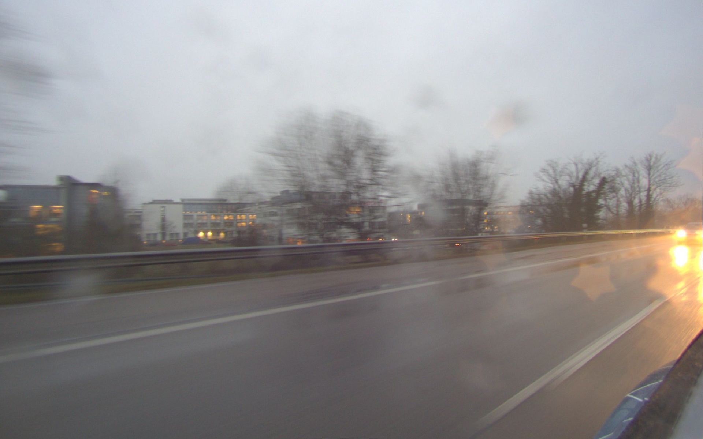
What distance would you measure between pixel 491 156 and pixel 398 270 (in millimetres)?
16898

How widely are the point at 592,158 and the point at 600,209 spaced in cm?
558

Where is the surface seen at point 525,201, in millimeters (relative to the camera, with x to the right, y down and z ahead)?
(21339, -1607, 43483)

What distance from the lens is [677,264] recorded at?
12144 mm

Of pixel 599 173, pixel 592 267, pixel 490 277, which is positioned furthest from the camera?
pixel 599 173

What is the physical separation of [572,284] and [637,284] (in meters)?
1.61

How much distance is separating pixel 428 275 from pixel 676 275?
6563 mm

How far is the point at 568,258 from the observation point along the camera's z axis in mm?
14052

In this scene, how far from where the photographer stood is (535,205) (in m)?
45.3

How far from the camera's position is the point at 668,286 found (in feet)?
26.7

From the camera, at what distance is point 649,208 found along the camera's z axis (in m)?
48.5

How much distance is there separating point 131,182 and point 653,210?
6128 centimetres

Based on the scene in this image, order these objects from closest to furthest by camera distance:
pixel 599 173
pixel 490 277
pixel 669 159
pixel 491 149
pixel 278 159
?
1. pixel 490 277
2. pixel 278 159
3. pixel 491 149
4. pixel 599 173
5. pixel 669 159

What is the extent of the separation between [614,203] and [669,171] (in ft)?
25.6

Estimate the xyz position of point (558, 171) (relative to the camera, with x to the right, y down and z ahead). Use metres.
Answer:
(23.77, -4.78, 40.70)

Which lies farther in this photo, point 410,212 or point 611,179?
point 611,179

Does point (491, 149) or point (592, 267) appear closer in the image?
point (592, 267)

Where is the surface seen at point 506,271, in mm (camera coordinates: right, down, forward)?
(4540, 1541, 10334)

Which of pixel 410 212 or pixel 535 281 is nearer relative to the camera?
pixel 535 281

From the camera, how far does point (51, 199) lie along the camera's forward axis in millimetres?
68834

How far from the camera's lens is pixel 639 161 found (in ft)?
164

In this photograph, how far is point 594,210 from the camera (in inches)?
1581

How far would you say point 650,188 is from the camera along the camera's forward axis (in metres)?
45.4
